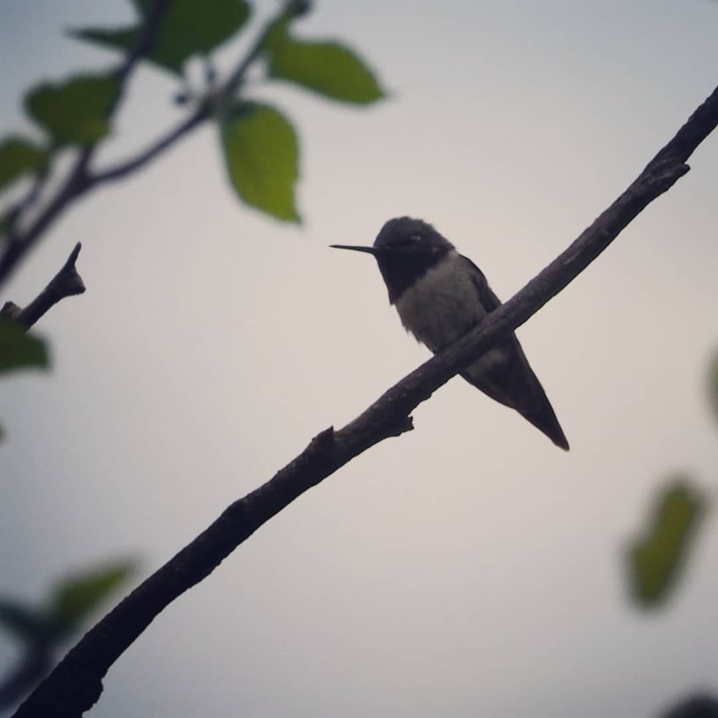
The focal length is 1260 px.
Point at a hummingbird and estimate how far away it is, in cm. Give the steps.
Pixel: (456, 312)
Endpoints: (383, 227), (568, 449)
Size in the image = √((568 − 383)² + (449 − 227)²) = 289 px
True size ≈ 7.2 cm
Depth = focal length × true size ÷ size in the image = 1260 × 7.2 ÷ 289 = 31.4 cm
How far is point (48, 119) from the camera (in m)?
0.136
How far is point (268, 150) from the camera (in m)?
0.142
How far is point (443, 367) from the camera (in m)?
0.217
